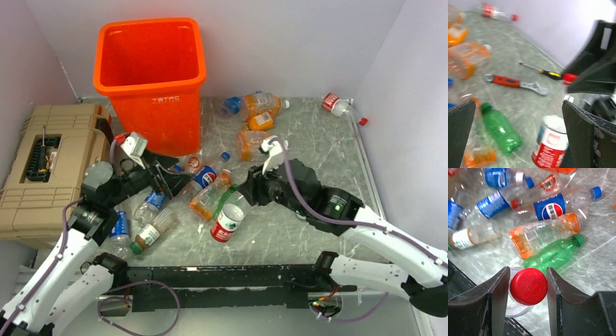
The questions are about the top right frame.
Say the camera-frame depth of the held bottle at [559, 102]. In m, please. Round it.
About 0.61 meters.
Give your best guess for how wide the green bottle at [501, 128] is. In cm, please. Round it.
Somewhere near 6 centimeters.
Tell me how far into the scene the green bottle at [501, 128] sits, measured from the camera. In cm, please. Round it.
Depth: 38 centimeters.
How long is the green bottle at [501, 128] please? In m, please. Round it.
Roughly 0.16 meters.
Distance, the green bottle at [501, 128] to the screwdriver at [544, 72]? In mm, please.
Looks like 365 millimeters.
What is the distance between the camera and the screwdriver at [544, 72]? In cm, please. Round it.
67 centimeters or so.
